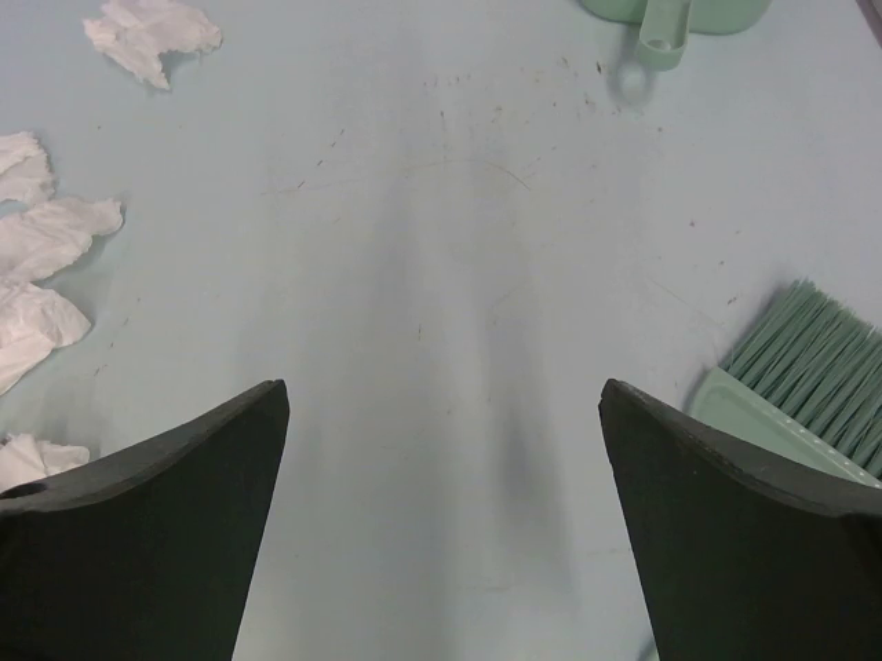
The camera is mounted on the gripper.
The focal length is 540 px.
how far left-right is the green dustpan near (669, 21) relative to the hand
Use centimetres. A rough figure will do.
13cm to the right.
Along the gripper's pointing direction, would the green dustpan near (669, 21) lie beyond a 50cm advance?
No.
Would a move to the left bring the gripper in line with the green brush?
No.
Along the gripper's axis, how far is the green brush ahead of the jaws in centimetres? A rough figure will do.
6cm.
